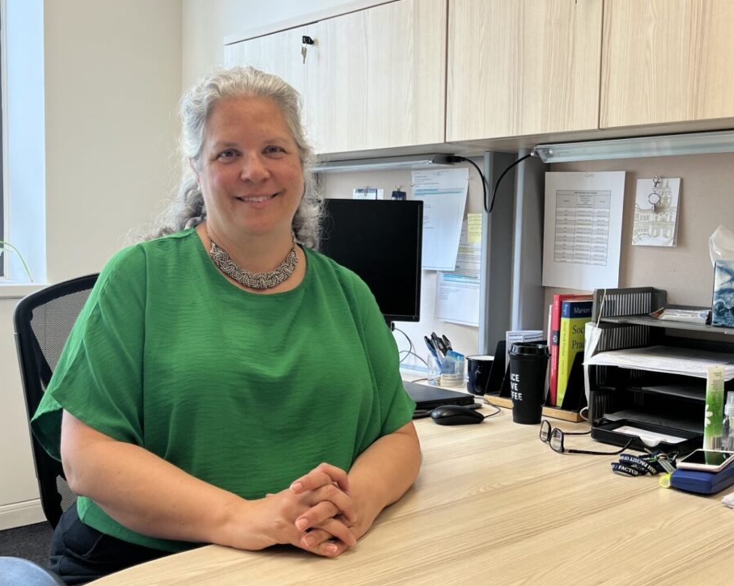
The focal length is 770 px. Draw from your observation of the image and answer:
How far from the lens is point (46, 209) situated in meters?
3.08

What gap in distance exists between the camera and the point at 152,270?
125 centimetres

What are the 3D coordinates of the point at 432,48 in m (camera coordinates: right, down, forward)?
(0.16, -0.61, 1.89)

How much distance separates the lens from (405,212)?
83.9 inches

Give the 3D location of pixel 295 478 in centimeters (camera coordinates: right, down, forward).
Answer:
(-11, 30, 123)

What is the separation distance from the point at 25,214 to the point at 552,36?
2396 mm

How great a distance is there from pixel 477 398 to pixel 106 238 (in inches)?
76.4

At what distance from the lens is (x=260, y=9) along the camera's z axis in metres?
3.03

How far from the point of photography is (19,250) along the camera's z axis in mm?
3225

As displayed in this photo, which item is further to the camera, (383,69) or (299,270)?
(383,69)

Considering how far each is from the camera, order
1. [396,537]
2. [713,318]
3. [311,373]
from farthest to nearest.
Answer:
[713,318] → [311,373] → [396,537]

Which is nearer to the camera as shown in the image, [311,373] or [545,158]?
[311,373]

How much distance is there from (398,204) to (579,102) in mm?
655

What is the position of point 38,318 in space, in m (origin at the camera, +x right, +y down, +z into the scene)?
(-0.60, 0.05, 1.41)

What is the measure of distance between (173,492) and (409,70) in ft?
4.19

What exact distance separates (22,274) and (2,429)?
2.17ft

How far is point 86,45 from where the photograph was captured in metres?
3.15

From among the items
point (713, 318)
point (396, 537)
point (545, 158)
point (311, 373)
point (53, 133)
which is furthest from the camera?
point (53, 133)

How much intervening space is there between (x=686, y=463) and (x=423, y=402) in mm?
673

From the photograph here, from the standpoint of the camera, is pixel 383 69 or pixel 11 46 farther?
pixel 11 46

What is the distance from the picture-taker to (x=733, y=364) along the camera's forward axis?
5.03ft

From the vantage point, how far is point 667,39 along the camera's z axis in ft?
4.78

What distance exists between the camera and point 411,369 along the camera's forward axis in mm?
2488
